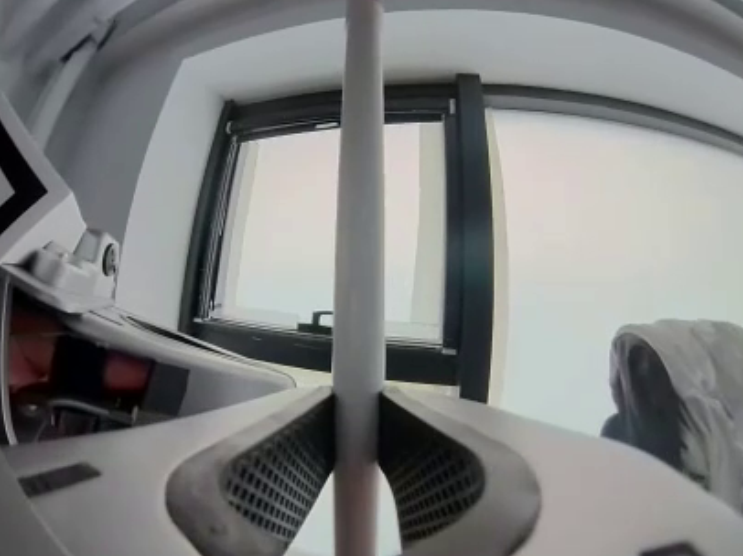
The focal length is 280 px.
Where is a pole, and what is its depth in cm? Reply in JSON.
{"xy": [357, 319], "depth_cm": 9.8}
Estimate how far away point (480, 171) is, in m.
0.710
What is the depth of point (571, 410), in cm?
62.8
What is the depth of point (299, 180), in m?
0.945
